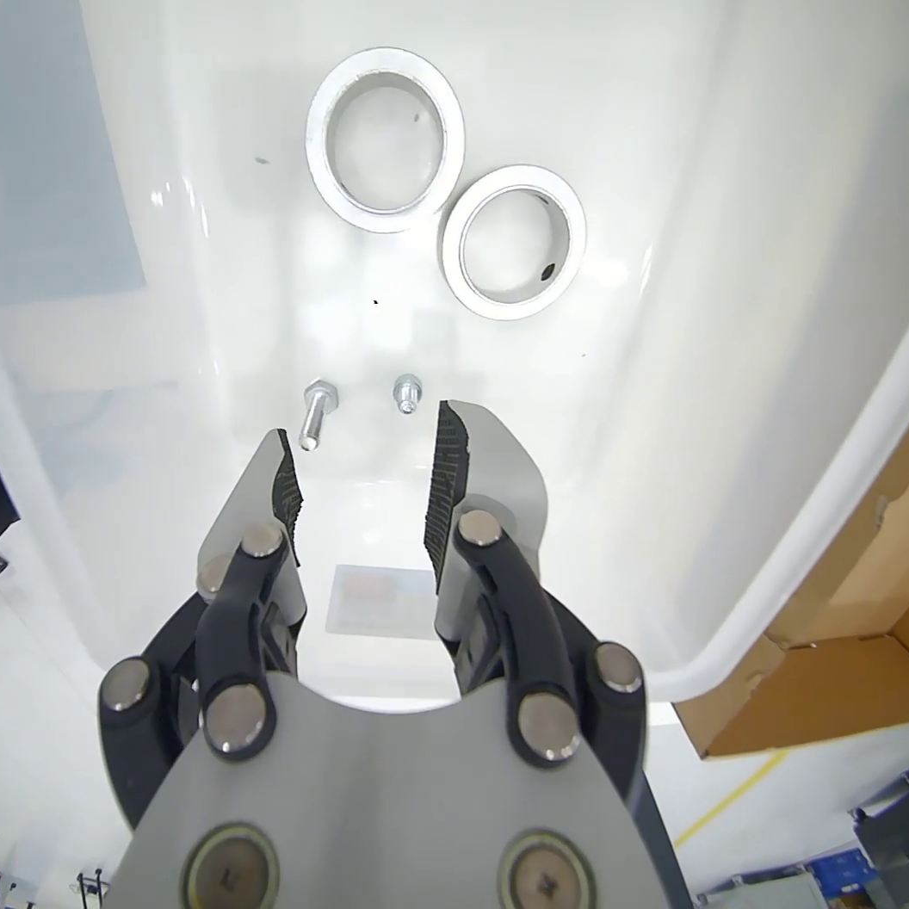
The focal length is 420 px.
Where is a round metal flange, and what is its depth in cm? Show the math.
Location: (549, 188)
Edges: (457, 298), (569, 186)
Size in the image = sqrt((569 - 457)^2 + (298 - 186)^2) = 158 px
Actual size ≈ 5.1 cm
Distance from the camera = focal length * actual size / size in the image = 420 * 5.1 / 158 = 13.6 cm
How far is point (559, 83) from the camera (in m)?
0.13
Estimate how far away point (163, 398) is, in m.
0.17
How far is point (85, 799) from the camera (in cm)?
201.4
